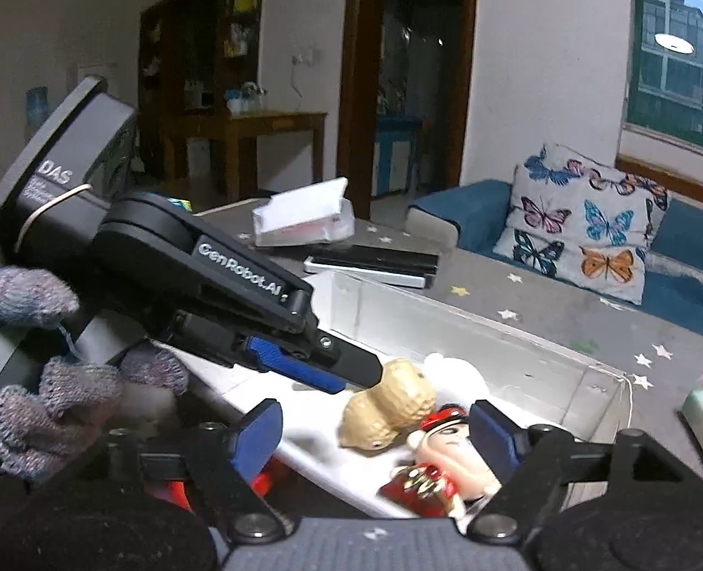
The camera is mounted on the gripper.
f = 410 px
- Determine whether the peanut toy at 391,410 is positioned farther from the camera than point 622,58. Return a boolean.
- False
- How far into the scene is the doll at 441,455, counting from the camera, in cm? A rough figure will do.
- 21 centimeters
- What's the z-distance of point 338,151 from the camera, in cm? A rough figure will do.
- 243 centimeters
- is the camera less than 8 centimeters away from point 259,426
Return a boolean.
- False
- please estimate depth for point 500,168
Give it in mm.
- 1890 millimeters
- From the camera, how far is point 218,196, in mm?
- 3067 millimeters
